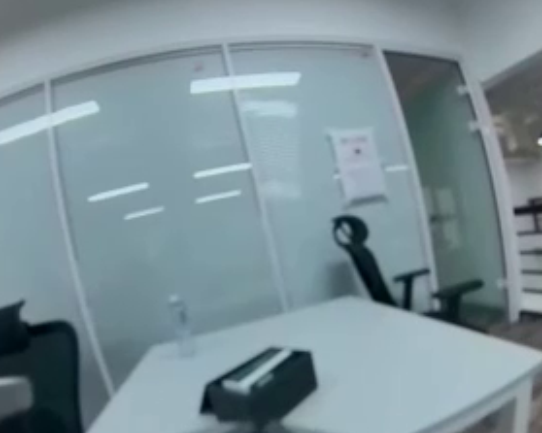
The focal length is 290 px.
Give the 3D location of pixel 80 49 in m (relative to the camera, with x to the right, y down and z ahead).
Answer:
(-1.168, -1.110, 1.596)

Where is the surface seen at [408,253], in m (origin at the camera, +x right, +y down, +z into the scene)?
(0.911, 0.219, 1.824)

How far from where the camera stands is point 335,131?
1836mm

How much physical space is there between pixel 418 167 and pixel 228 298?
1.71 m

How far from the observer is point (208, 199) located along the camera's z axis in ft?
5.26

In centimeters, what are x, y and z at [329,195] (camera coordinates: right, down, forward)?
(34.8, -13.2, 176.1)

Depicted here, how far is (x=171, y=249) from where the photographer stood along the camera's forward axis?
1.51 meters

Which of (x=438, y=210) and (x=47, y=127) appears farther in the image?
(x=438, y=210)

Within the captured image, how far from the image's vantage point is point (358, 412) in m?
0.44

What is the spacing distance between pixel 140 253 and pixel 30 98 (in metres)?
1.23

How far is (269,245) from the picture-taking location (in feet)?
5.33

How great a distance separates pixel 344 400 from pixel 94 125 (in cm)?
180.1

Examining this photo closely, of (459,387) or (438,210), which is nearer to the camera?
(459,387)

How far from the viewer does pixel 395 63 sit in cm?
211.9

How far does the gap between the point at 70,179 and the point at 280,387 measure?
1592 mm

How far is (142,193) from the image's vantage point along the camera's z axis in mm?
1531

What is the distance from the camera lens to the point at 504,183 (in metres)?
2.11

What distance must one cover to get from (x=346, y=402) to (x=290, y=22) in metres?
2.24

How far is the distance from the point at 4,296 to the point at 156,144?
4.038 ft

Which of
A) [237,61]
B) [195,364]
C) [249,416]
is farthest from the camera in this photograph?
[237,61]

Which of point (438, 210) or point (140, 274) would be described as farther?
point (438, 210)

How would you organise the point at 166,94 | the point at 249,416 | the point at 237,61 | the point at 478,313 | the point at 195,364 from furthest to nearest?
the point at 478,313 > the point at 237,61 > the point at 166,94 > the point at 195,364 > the point at 249,416

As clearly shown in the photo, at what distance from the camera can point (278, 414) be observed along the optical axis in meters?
0.46
